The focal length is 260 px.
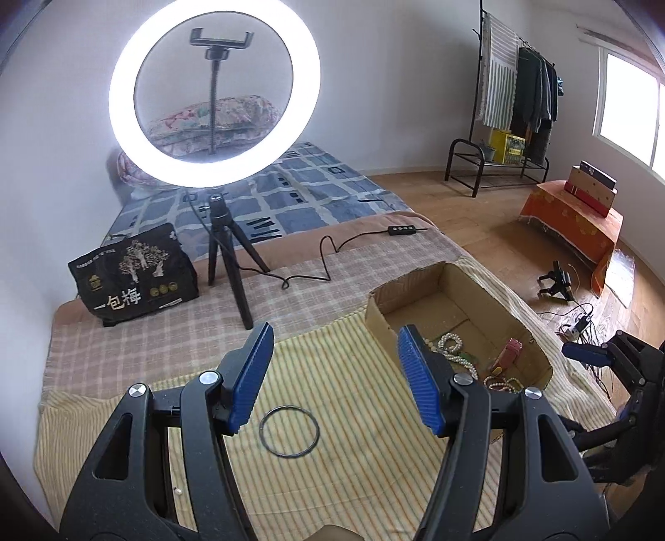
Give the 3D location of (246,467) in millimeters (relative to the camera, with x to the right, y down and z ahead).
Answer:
(-97, 229, 206)

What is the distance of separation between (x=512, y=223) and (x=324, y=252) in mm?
1454

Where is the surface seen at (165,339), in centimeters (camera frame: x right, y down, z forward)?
(-27.0, 12.3, 33.4)

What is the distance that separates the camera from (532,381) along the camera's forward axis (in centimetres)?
26.0

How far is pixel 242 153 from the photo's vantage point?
0.915 ft

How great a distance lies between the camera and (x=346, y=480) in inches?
7.91

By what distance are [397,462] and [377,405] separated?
8.1cm

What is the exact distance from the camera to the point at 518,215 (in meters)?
1.45

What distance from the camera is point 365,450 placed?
0.23 m

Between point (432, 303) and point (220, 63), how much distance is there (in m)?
0.46

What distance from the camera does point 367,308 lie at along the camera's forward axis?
0.35 metres

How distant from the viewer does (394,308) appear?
38.8 centimetres

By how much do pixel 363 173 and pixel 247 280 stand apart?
1.54 meters

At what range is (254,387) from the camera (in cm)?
8.5

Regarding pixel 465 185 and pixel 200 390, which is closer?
pixel 200 390

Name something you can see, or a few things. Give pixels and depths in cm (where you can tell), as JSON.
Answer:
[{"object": "black ring", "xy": [290, 430]}, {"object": "yellow striped cloth", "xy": [332, 479], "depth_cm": 20.3}]

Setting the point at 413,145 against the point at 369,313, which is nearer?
the point at 369,313

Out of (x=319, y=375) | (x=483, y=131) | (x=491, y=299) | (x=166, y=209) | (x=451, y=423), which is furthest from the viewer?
(x=483, y=131)
